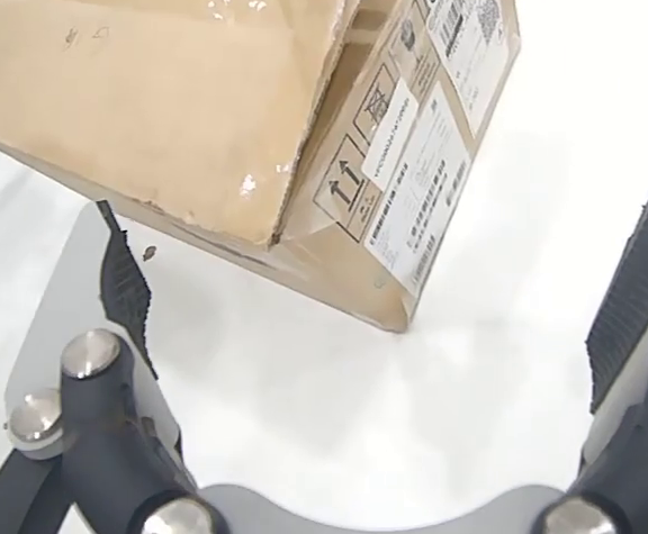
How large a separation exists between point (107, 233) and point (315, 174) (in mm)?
114

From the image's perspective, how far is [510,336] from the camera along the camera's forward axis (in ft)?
1.026

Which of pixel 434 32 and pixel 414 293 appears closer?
pixel 434 32

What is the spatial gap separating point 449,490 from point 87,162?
24.6cm

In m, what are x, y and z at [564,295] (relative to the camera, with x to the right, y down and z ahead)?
(0.136, 0.020, 0.304)

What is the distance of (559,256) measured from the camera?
31.1cm

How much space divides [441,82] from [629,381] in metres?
0.229

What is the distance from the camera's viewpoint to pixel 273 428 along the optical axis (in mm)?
366

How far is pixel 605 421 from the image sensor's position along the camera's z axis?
77 millimetres

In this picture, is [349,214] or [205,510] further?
[349,214]

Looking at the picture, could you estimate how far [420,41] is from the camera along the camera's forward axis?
0.243 metres

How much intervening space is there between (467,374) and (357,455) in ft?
0.251

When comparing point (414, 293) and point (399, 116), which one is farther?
point (414, 293)

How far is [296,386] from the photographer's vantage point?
1.206 feet

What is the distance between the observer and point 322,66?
0.203 metres

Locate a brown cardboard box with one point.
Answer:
(228,84)

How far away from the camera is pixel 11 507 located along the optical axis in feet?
0.274

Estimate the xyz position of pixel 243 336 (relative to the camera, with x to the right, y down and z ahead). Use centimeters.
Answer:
(-5.2, 4.7, 39.6)
